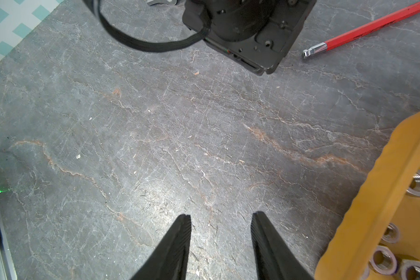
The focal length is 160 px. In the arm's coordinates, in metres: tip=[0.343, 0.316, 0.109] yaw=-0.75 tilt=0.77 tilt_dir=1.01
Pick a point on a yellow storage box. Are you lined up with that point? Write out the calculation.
Yellow storage box: pixel (394, 195)
Going straight down, the gripper lands at: (236, 209)
Gap right in the picture ≈ 0.115 m
Gap up in the picture ≈ 0.019 m
Picture right, in the arm's axes = (cos(yaw), sin(yaw)) = (cos(-0.75), sin(-0.75)) = (0.732, -0.682)
Picture up, in the arm's axes = (-sin(yaw), cos(yaw)) = (0.682, 0.732)
Move = gap right × picture right + gap up × picture up = 0.115 × (0.732, -0.682) + 0.019 × (0.682, 0.732) = (0.097, -0.065) m
Goal = tip + move = (0.343, 0.316) + (0.097, -0.065) = (0.440, 0.251) m
Distance to move = √(0.097² + (-0.065)²) = 0.117 m
Lined up (within 0.02 m)? 0.117 ≥ 0.02, so no
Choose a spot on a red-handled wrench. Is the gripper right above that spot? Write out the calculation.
Red-handled wrench: pixel (369, 28)
Going straight down, the gripper lands at: (236, 209)
Gap right in the picture ≈ 0.171 m
Gap up in the picture ≈ 0.203 m
Picture right, in the arm's axes = (cos(yaw), sin(yaw)) = (cos(-0.75), sin(-0.75)) = (0.732, -0.682)
Picture up, in the arm's axes = (-sin(yaw), cos(yaw)) = (0.682, 0.732)
Move = gap right × picture right + gap up × picture up = 0.171 × (0.732, -0.682) + 0.203 × (0.682, 0.732) = (0.264, 0.032) m
Goal = tip + move = (0.343, 0.316) + (0.264, 0.032) = (0.607, 0.348) m
Distance to move = √(0.264² + 0.032²) = 0.266 m
Lined up (within 0.02 m)? 0.266 ≥ 0.02, so no
